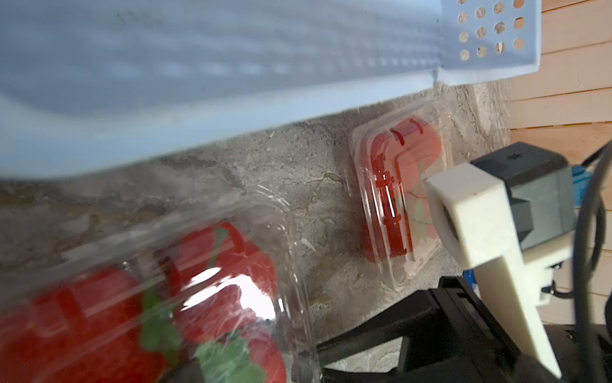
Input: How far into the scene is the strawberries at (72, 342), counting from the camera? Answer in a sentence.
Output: Measured from the camera, the strawberries at (72, 342) are 9.5cm away.
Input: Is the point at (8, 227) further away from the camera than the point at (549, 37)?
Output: No.
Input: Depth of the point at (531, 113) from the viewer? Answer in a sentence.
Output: The distance from the camera to the point at (531, 113) is 52.2cm.
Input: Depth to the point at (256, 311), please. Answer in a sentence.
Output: The camera's distance to the point at (256, 311) comes out to 12.2cm.
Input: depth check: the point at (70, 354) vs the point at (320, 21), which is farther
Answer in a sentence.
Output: From the camera's viewpoint, the farther of the point at (70, 354) and the point at (320, 21) is the point at (320, 21).
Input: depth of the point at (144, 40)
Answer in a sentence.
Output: In this image, the depth of the point at (144, 40) is roughly 12.6cm.
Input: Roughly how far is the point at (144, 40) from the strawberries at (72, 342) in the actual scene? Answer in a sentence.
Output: The distance from the point at (144, 40) to the strawberries at (72, 342) is 9.4cm.
